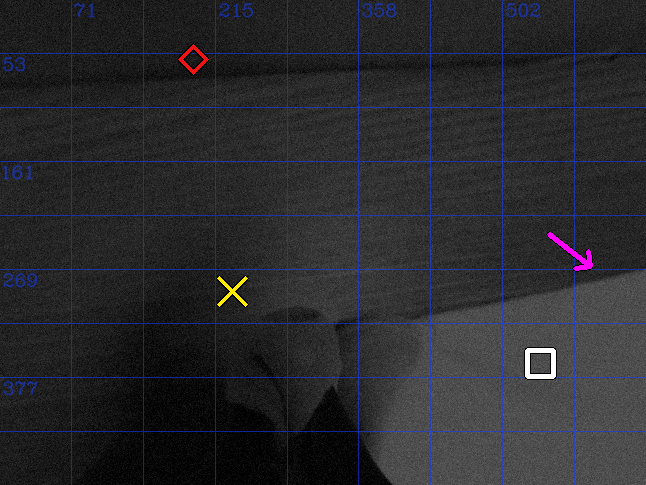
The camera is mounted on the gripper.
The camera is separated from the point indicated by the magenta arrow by twenty-six centimetres.
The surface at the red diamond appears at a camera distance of twenty-three centimetres.
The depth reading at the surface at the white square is twenty-four centimetres.
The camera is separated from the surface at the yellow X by twenty-two centimetres.
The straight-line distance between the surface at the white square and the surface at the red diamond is twenty-five centimetres.
